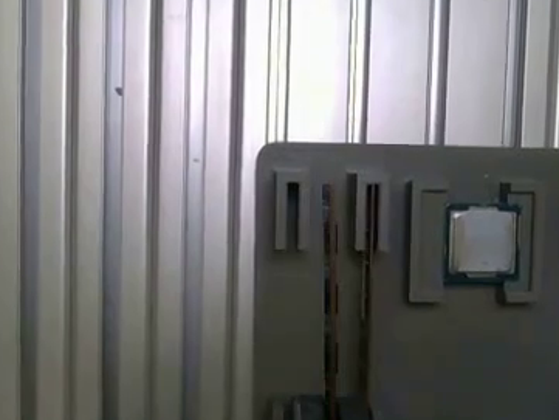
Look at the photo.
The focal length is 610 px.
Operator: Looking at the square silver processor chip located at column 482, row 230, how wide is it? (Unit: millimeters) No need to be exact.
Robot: 33 mm
